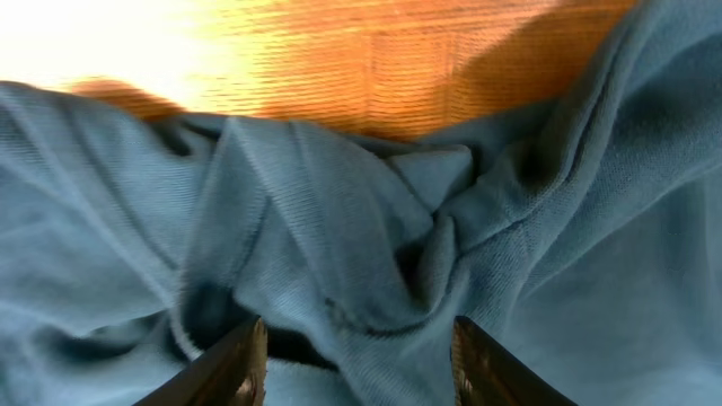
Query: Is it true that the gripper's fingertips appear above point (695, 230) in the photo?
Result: no
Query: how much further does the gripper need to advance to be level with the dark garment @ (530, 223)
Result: 2.2 inches
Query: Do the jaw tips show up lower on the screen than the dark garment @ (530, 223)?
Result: yes
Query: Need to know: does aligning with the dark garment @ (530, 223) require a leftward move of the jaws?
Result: no
